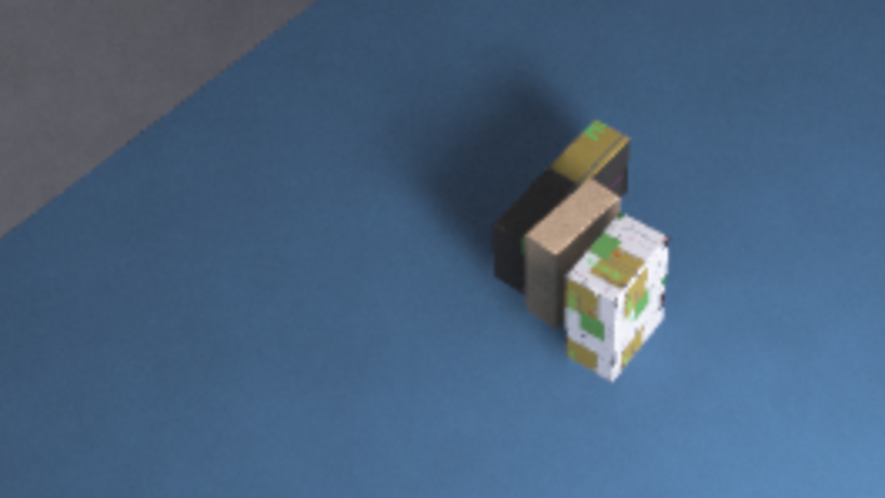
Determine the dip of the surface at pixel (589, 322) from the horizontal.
around 90°
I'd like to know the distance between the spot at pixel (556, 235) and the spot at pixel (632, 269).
around 4.8 centimetres
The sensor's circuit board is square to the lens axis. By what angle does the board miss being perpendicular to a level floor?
around 52°
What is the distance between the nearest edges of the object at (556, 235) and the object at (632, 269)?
around 0.9 centimetres
